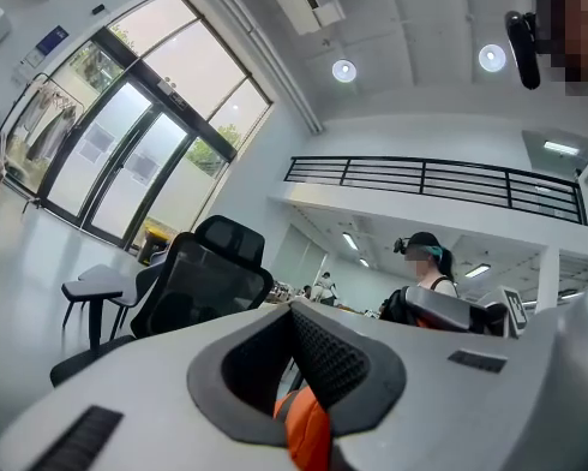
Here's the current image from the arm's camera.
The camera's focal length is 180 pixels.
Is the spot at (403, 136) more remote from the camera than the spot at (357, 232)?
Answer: no
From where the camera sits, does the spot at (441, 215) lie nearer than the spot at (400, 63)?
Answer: yes
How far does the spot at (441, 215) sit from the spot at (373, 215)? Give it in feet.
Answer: roughly 3.4 feet
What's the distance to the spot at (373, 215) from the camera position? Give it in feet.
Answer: roughly 9.5 feet
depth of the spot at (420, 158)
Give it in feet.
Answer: roughly 9.3 feet
